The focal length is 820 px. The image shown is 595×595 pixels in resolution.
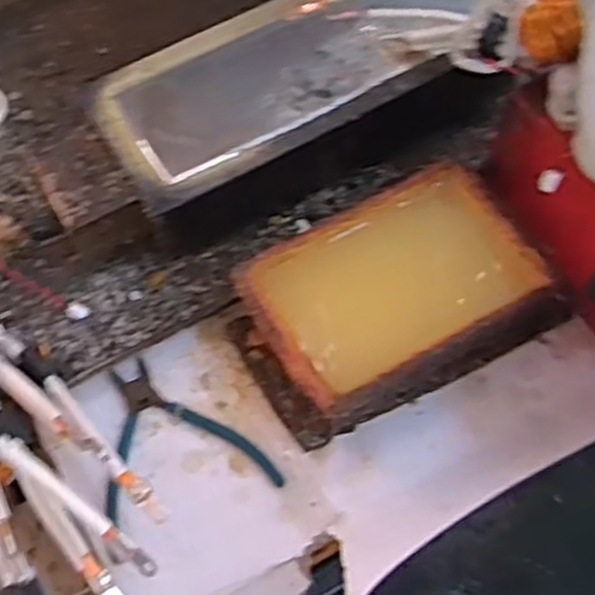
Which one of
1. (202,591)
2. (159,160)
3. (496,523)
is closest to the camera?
(202,591)

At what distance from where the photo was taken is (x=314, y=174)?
2.210ft

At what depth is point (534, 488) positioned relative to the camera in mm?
1410

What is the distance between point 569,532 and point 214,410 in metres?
1.00

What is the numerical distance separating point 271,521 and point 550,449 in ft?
0.67

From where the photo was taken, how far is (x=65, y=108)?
2.441ft

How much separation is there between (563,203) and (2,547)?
16.94 inches

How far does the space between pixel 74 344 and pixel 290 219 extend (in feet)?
0.66

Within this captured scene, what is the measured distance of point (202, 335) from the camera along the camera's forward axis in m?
0.63

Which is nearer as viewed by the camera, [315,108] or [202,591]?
[202,591]

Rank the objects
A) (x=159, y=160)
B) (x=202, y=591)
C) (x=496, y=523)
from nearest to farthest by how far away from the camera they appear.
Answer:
(x=202, y=591)
(x=159, y=160)
(x=496, y=523)

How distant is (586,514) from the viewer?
4.614 feet

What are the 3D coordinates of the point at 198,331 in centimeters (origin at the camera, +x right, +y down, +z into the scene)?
(-7.7, 2.7, 63.0)

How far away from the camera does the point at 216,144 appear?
624 mm

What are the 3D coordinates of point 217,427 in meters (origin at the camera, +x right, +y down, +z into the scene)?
(-0.058, 0.095, 0.587)

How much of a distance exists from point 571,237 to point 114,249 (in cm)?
33.9

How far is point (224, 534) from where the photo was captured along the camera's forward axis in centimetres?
55.5

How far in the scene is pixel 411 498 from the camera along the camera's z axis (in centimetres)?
56.2

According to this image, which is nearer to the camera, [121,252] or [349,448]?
[349,448]

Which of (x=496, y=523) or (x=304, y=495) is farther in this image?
(x=496, y=523)

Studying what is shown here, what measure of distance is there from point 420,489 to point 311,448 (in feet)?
0.27

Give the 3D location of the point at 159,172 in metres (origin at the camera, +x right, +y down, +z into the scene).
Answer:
(-0.103, -0.093, 0.607)

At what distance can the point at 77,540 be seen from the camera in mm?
520
